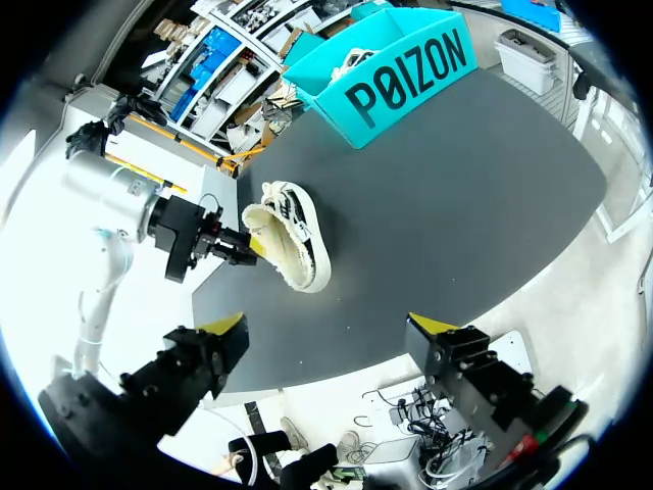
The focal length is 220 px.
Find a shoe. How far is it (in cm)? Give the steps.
Position in the image: (290, 240)
Edge pixels: (252, 249), (319, 228)
Size in the image = √((319 − 252)² + (249 − 228)²) = 70 px
Physical size ≈ 12.2 cm
Depth = focal length × physical size / size in the image = 220 × 12.2 / 70 = 38.3 cm
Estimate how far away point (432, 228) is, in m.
0.294
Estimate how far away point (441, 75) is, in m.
0.295
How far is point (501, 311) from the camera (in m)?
0.700
